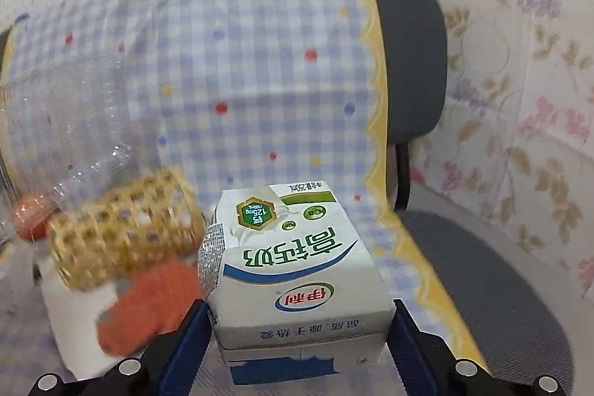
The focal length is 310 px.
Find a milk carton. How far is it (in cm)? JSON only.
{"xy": [297, 296], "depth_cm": 10.9}
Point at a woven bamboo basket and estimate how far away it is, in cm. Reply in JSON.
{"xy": [150, 219], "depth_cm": 23.0}
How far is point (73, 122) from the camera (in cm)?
30.6
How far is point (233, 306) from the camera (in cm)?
10.7
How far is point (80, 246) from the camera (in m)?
0.198
